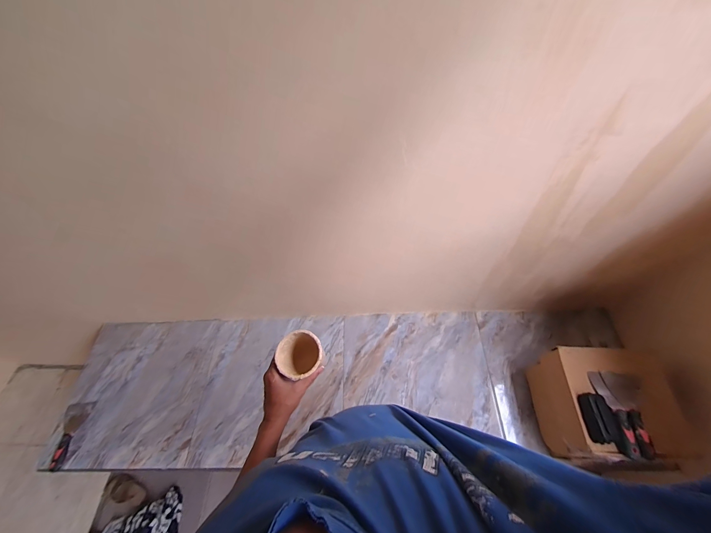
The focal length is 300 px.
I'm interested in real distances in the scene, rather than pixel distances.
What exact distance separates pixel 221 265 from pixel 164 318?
32.5cm

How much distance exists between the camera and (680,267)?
85.0cm

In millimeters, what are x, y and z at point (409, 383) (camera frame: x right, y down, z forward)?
(183, 395, 1010)

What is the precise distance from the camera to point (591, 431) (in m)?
0.72

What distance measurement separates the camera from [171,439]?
97.3 centimetres

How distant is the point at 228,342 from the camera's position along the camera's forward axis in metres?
1.14

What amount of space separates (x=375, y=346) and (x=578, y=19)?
95.9cm

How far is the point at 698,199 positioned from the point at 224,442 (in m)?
1.38

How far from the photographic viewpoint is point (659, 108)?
1.560 ft

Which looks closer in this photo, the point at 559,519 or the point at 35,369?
the point at 559,519

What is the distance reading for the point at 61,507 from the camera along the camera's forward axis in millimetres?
1371

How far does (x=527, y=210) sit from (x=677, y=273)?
1.928ft

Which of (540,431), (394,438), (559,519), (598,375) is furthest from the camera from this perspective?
(540,431)

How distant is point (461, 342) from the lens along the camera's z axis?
1.08 meters

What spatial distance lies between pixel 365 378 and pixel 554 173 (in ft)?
2.63

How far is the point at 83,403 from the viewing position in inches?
40.76

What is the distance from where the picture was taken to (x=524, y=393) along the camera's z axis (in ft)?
3.16

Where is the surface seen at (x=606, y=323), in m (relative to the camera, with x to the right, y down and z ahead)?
(0.892, 0.203, 1.062)

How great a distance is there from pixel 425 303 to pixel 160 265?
98.3 cm

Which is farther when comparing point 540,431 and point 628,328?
point 628,328

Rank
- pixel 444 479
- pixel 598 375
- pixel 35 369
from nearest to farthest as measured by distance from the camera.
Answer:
1. pixel 444 479
2. pixel 598 375
3. pixel 35 369

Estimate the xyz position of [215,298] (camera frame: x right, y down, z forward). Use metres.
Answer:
(-0.588, 0.133, 1.255)

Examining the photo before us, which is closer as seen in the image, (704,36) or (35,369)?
(704,36)
